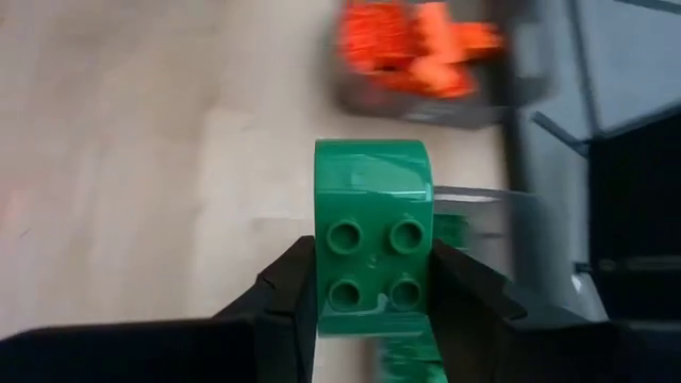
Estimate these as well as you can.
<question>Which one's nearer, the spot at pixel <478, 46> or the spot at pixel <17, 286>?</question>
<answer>The spot at pixel <478, 46> and the spot at pixel <17, 286> differ in depth, and the closer of them is the spot at pixel <17, 286>.</answer>
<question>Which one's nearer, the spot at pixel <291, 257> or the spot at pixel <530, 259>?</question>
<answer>The spot at pixel <291, 257> and the spot at pixel <530, 259> differ in depth, and the closer of them is the spot at pixel <291, 257>.</answer>
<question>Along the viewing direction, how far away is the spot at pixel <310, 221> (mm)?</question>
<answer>The camera sees the spot at pixel <310, 221> at a depth of 311 mm.</answer>
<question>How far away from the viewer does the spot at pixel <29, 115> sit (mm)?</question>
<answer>The camera is separated from the spot at pixel <29, 115> by 279 mm.</answer>
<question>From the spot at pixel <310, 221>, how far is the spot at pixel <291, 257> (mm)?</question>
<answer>The spot at pixel <291, 257> lies at a distance from the spot at pixel <310, 221> of about 225 mm.</answer>
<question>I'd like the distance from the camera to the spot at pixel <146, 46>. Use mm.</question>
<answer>The spot at pixel <146, 46> appears at a camera distance of 314 mm.</answer>
